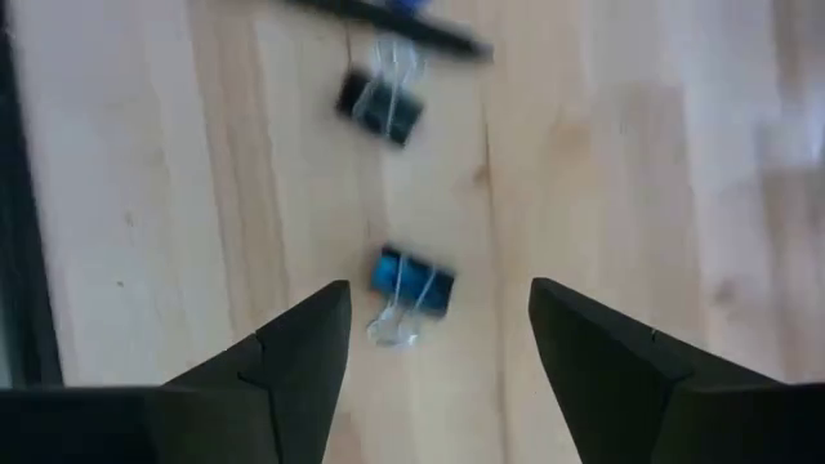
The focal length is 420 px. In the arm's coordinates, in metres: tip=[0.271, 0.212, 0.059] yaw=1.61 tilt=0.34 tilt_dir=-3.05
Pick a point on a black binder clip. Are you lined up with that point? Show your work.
Black binder clip: pixel (414, 282)
Going straight down, the gripper lands at: (439, 276)
Error right in the picture ≈ -0.010 m
Error up in the picture ≈ -0.003 m
Picture right, in the arm's axes = (cos(yaw), sin(yaw)) = (cos(1.61), sin(1.61)) = (-0.039, 0.999)
Picture up, in the arm's axes = (-sin(yaw), cos(yaw)) = (-0.999, -0.039)
Move = error right * picture right + error up * picture up = -0.010 * (-0.039, 0.999) + (-0.003) * (-0.999, -0.039) = (0.003, -0.010) m
Target = tip + move = (0.271, 0.212) + (0.003, -0.010) = (0.274, 0.202) m
Length of the move = sqrt(0.003^2 + (-0.010)^2) = 0.010 m
Lined up (within 0.02 m)? 0.010 < 0.02, so yes
